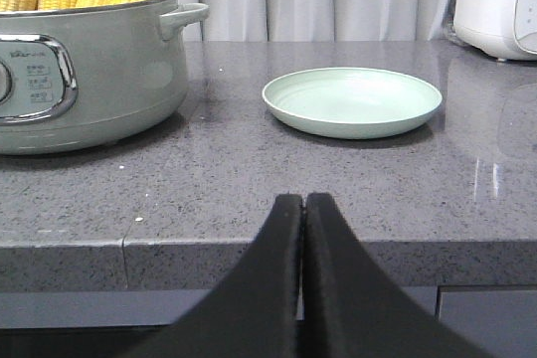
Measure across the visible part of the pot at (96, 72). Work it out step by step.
Real size ≈ 12.1 cm
Opposite edges: (86, 8), (107, 141)
Apparent size = √((107 − 86)² + (141 − 8)²) = 135 px
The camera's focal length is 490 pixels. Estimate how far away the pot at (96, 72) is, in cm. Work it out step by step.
Depth = focal length × real size ÷ apparent size = 490 × 12.1 ÷ 135 = 43.9 cm
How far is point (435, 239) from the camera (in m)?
0.34
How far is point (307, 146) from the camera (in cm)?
48.5
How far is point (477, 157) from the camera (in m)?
0.46
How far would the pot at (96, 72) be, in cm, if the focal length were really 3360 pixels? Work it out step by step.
Depth = focal length × real size ÷ apparent size = 3360 × 12.1 ÷ 135 = 301.2 cm
